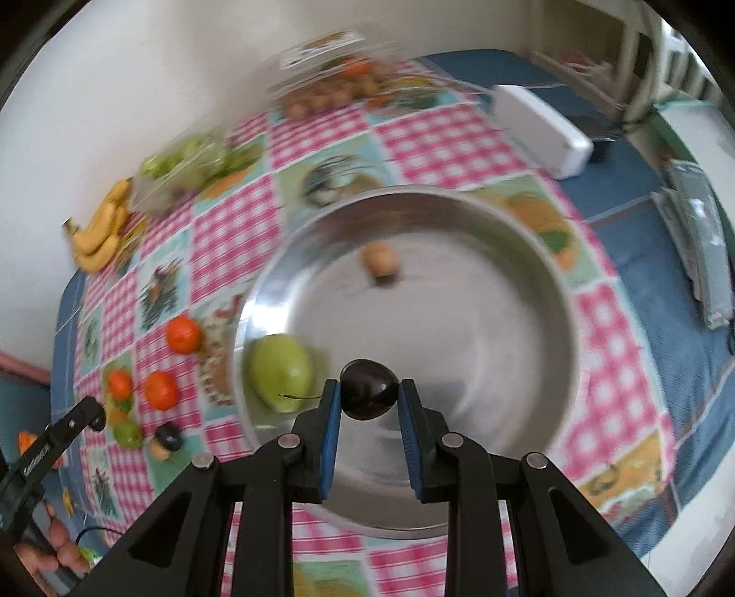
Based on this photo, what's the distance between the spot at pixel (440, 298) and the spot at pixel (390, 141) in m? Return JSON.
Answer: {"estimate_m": 0.178}
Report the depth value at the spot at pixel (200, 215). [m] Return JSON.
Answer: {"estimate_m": 0.291}
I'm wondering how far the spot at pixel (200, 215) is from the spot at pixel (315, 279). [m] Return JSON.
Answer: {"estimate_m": 0.206}
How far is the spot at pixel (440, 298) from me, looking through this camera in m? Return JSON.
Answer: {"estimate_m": 0.191}
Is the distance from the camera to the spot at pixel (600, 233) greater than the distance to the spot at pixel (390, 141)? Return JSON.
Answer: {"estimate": false}
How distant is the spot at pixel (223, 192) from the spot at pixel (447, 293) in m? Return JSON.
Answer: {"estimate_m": 0.288}
